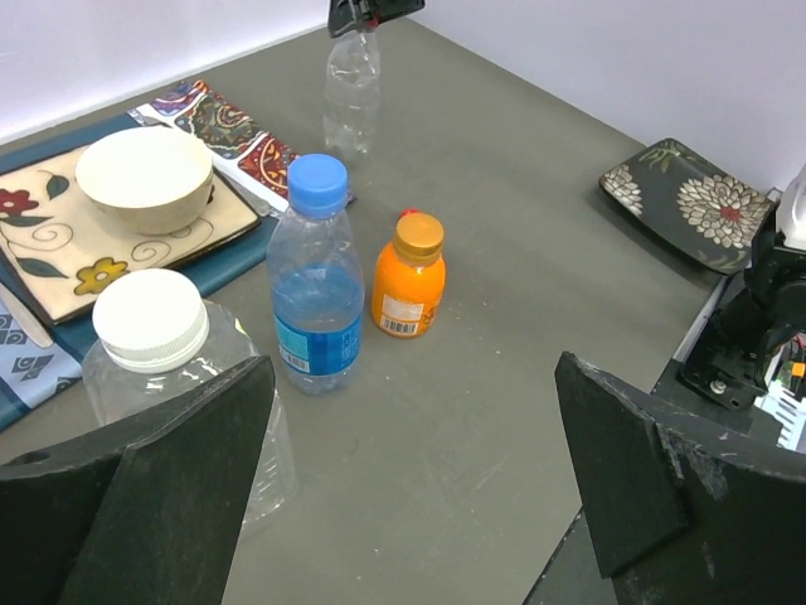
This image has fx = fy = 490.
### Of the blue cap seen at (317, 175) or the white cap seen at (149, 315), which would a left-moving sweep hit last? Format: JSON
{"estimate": "the white cap"}

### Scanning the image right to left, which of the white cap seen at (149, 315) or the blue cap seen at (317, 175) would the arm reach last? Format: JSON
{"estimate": "the white cap"}

